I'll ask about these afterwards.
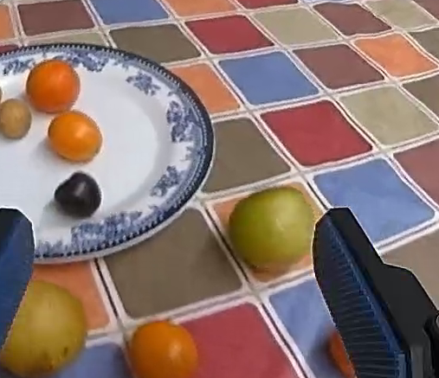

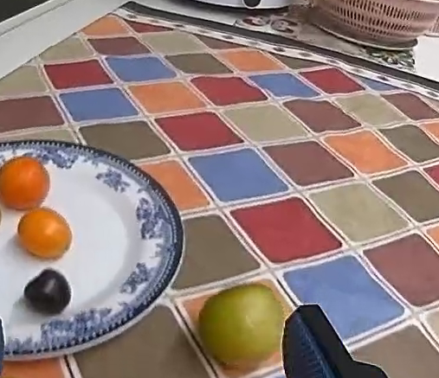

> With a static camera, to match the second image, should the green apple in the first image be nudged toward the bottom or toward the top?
toward the bottom
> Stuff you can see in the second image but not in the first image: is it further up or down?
up
